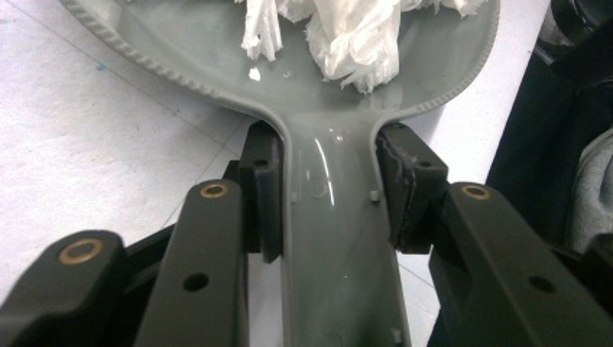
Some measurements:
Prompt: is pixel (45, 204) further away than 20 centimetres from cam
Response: no

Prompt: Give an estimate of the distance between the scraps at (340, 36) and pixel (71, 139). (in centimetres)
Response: 9.4 centimetres

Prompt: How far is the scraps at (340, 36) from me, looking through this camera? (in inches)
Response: 4.2 inches

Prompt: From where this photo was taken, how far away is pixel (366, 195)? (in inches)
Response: 3.6 inches

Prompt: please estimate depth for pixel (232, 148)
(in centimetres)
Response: 11.5 centimetres

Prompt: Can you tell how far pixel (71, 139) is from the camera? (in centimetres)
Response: 10.0 centimetres

